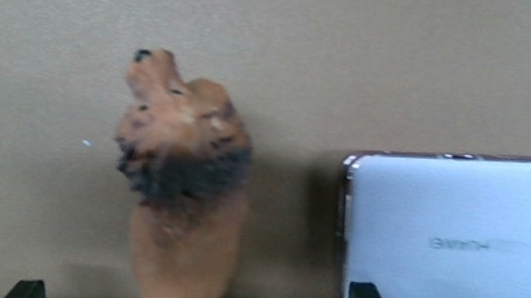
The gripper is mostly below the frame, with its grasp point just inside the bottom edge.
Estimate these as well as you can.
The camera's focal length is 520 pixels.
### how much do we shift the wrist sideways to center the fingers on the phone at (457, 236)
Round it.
Right: 9 cm

